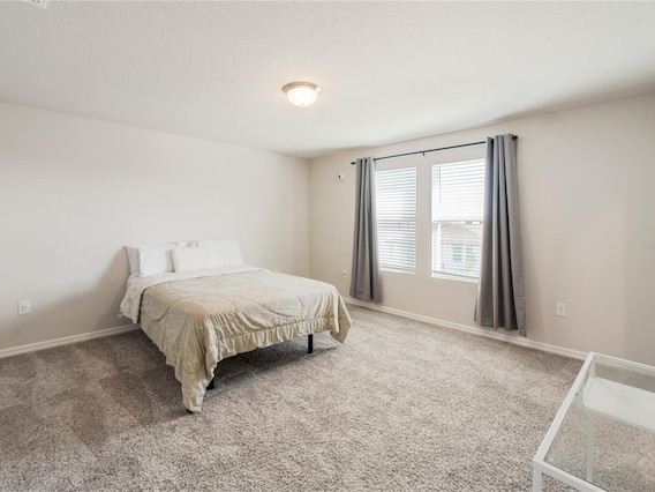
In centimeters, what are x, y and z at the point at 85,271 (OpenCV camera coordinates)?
(-246, 26, 330)

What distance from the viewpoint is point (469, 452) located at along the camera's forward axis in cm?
178

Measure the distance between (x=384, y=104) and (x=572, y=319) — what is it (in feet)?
8.37

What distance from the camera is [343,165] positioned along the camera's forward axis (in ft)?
16.1

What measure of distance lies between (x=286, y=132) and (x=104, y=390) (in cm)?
297

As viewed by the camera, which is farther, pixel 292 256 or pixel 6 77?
pixel 292 256

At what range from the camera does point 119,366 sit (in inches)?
106

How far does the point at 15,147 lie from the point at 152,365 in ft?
7.55

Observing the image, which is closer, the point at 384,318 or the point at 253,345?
the point at 253,345

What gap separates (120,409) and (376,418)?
5.28ft

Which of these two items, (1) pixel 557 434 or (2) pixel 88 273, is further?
(2) pixel 88 273

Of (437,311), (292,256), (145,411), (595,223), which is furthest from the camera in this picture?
(292,256)

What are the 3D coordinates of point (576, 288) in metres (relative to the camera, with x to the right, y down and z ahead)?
(2.21, 0.38, 3.09)

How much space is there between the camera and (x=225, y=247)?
419cm

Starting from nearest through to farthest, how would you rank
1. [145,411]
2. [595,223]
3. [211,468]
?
1. [211,468]
2. [145,411]
3. [595,223]

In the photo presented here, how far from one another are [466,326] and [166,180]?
379 cm

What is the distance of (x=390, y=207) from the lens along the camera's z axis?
14.5 ft

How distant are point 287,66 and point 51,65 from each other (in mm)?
1578

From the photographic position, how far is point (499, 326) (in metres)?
3.43

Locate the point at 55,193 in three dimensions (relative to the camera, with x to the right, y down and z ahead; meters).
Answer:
(-2.60, -0.50, 3.10)

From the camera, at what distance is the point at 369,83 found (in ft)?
8.23

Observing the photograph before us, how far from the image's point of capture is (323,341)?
336cm

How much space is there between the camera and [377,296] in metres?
4.46
